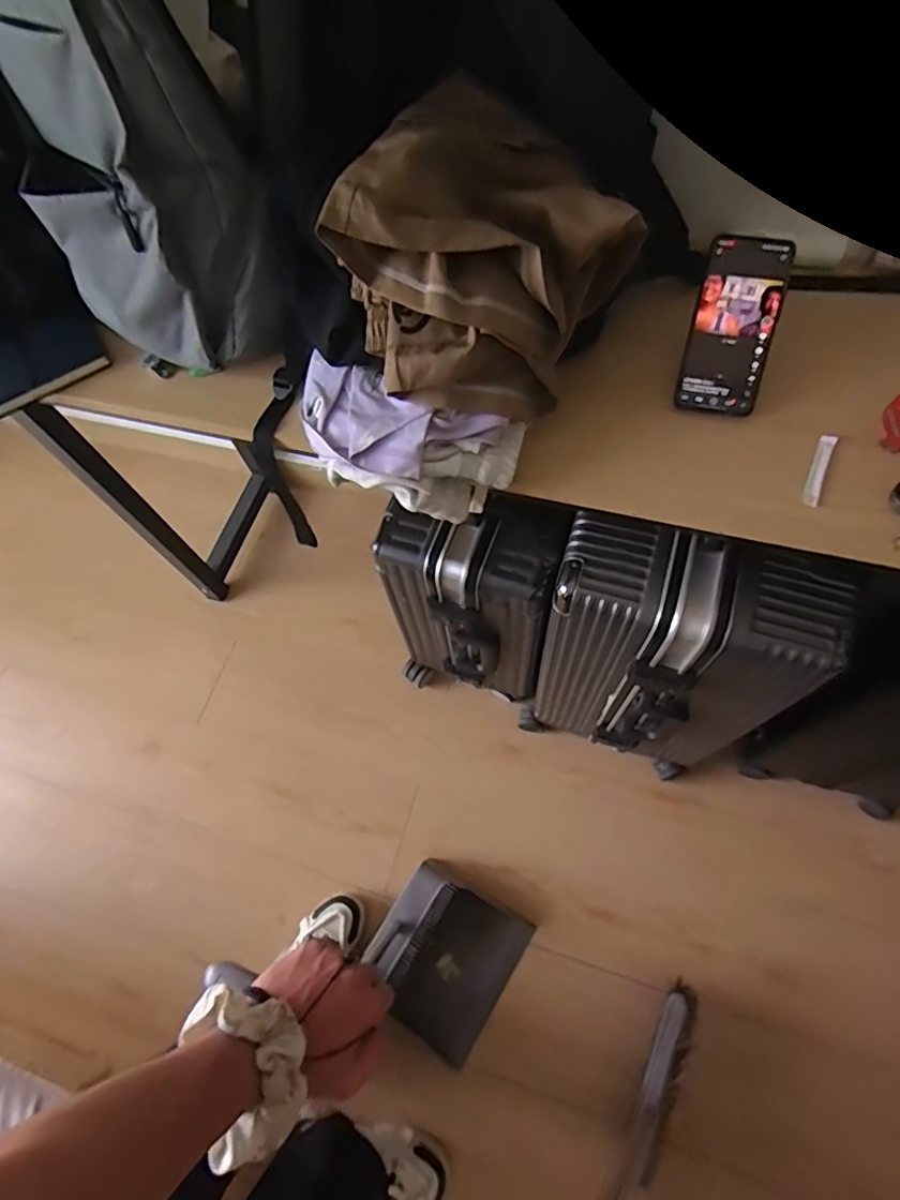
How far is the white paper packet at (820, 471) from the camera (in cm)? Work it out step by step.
Edge pixels: (830, 435), (808, 506)
Real size across the view ≈ 7.2 cm
Size in pixels = √((830 - 808)² + (506 - 435)²) = 74 px
Focal length ≈ 600 px
Distance from the camera = focal length × real size / size in pixels = 600 × 7.2 / 74 = 58.4 cm
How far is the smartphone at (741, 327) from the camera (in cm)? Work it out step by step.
Edge pixels: (757, 237), (709, 414)
Real size across the view ≈ 18.2 cm
Size in pixels = √((757 - 709)² + (414 - 237)²) = 183 px
Distance from the camera = focal length × real size / size in pixels = 600 × 18.2 / 183 = 59.7 cm
